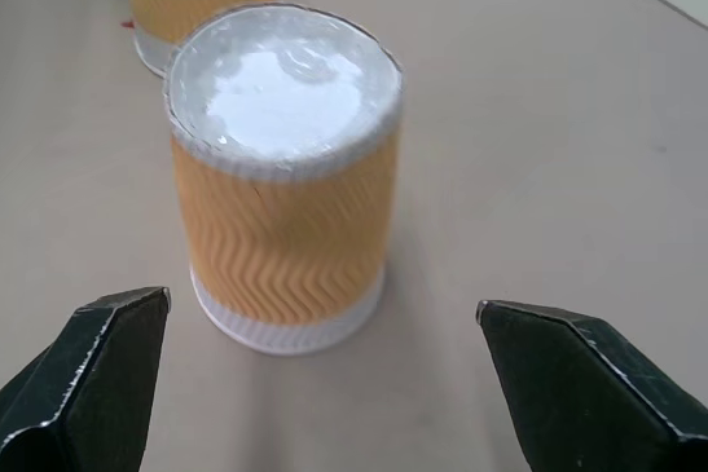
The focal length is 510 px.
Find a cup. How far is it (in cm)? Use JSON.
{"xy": [284, 96], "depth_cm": 12.0}
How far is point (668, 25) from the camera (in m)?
0.254
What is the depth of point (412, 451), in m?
0.156
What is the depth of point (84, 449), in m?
0.061
